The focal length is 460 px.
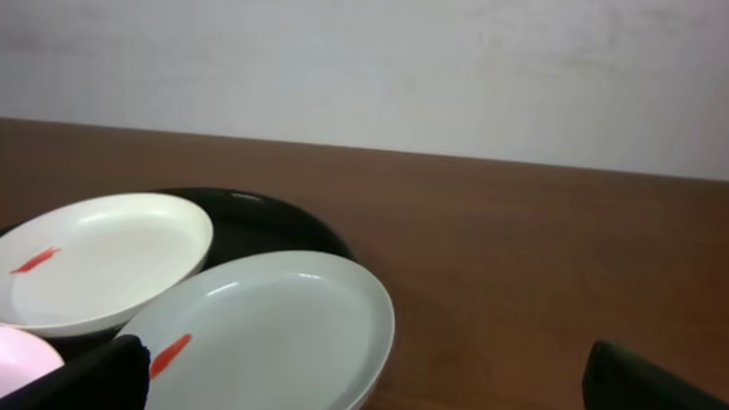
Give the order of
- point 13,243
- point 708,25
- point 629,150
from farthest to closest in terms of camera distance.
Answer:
point 629,150
point 708,25
point 13,243

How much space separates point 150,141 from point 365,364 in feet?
1.791

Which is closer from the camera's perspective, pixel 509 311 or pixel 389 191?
pixel 509 311

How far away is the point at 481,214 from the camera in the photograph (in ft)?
1.632

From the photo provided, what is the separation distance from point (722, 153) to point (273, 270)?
0.570 metres

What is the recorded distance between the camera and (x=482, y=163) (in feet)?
2.018

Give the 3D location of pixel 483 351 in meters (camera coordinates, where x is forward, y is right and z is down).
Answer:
(0.326, 0.085, 0.104)

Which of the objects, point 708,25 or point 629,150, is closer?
point 708,25

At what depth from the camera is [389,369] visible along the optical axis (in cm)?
31.2

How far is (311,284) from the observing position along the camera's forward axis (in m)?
0.367

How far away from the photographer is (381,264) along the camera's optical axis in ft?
1.366

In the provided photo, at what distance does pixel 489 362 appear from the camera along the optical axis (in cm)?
31.7

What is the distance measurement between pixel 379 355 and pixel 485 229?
23.1 cm

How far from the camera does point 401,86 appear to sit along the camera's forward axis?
614mm

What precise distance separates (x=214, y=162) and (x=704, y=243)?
57.3 centimetres

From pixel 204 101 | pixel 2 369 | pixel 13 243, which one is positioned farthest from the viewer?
pixel 204 101

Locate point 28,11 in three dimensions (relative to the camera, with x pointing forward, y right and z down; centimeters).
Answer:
(66.8, -50.3, -29.0)

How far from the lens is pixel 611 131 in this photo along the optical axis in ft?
1.907

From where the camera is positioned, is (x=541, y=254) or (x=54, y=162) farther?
(x=54, y=162)

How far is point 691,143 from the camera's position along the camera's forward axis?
1.861 feet

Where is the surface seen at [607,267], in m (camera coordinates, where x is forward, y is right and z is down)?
(0.415, 0.222, 0.057)

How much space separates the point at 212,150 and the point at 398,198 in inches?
11.52

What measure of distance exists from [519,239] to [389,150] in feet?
0.855
